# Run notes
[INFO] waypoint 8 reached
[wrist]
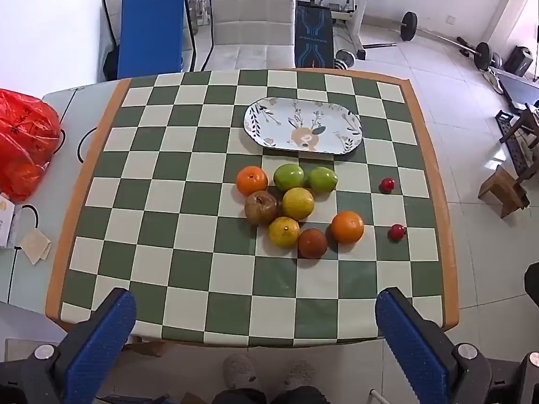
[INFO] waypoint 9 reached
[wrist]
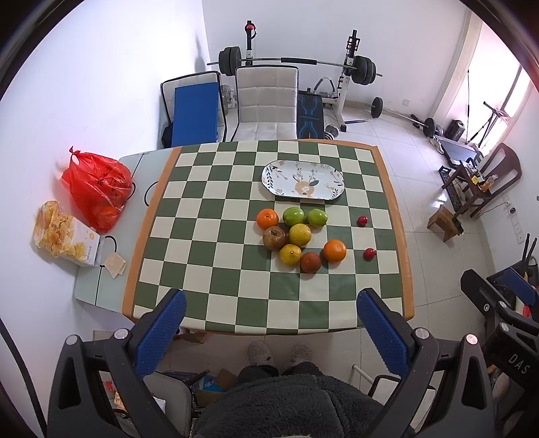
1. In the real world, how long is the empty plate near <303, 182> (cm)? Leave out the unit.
28.3
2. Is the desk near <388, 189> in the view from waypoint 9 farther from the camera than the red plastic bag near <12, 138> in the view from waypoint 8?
Yes
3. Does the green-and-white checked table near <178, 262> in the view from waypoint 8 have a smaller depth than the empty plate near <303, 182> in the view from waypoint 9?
Yes
